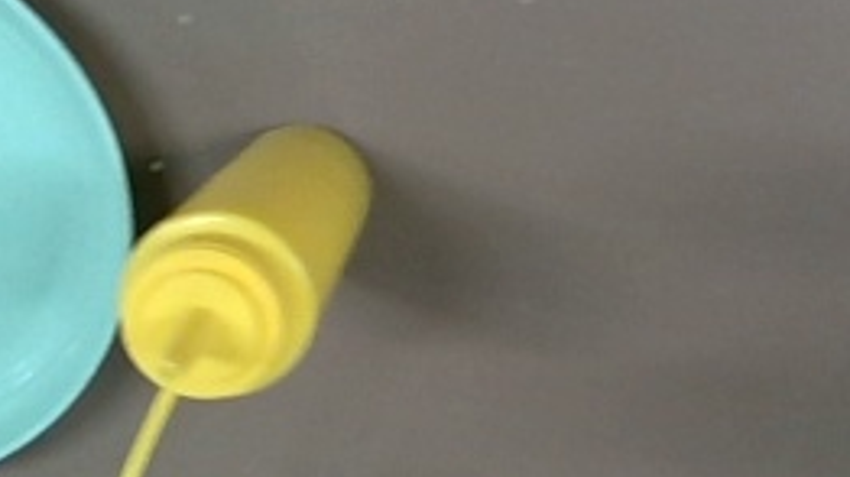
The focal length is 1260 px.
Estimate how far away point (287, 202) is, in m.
0.34
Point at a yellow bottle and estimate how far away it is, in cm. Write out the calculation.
Pixel: (254, 264)
Endpoints: (125, 282), (253, 391)
Apparent size = √((253 − 125)² + (391 − 282)²) = 168 px
Physical size ≈ 4.0 cm
Depth = focal length × physical size ÷ apparent size = 1260 × 4.0 ÷ 168 = 30.0 cm
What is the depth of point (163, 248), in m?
0.30
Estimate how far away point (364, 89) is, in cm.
43.5
